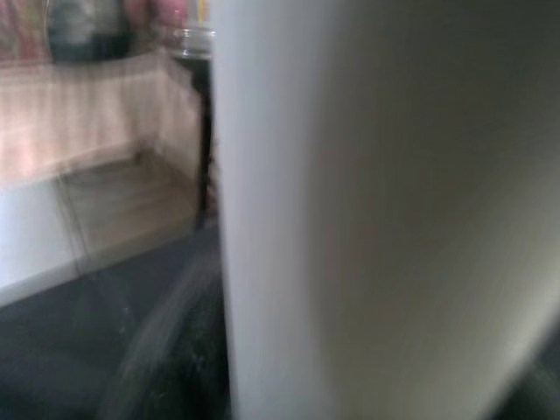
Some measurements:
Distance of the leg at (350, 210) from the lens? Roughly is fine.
5 cm or so.
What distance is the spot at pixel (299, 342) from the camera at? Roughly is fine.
I'd estimate 6 cm.
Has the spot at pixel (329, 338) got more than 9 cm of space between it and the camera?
No.
